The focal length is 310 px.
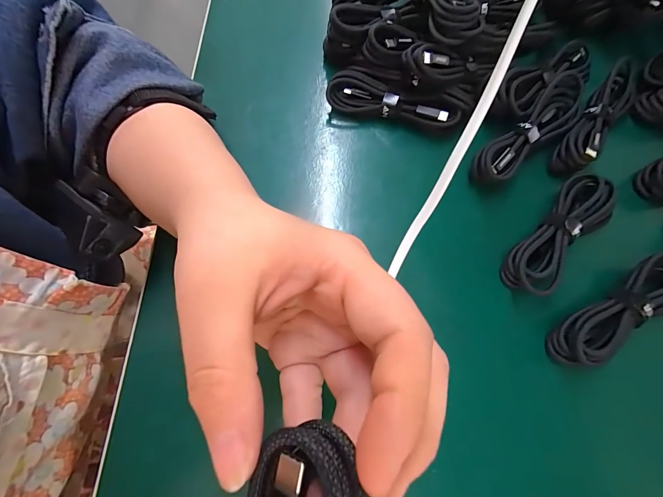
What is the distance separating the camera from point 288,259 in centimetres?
10.1

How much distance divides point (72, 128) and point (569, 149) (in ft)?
1.157

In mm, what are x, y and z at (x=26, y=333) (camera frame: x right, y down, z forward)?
(-165, 46, 168)

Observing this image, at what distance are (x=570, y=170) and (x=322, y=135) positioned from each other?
20.5 cm

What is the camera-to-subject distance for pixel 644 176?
249 mm

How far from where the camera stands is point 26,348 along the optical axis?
17.0 cm

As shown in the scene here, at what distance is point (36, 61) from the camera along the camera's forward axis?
17.6 cm

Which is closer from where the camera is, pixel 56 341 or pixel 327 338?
pixel 327 338

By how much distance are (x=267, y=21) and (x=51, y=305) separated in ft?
1.126

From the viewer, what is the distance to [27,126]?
0.588 ft

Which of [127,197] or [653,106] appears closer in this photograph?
[127,197]

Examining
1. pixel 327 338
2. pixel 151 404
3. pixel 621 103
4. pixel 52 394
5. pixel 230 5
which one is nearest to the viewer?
pixel 327 338

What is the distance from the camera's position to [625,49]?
286mm

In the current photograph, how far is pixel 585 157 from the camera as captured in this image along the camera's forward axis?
0.241 metres

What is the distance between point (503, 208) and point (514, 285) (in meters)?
0.073

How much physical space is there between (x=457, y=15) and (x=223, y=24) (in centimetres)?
27.1

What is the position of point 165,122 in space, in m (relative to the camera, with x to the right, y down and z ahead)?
(-0.100, -0.076, 0.187)

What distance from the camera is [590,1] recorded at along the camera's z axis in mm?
281

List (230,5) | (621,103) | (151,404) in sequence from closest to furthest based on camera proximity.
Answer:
(151,404) → (621,103) → (230,5)

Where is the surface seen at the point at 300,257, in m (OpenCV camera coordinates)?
(-0.010, 0.003, 0.101)

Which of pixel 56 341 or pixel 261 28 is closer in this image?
pixel 56 341

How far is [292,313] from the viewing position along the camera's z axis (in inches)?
5.02

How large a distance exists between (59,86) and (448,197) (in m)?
0.280
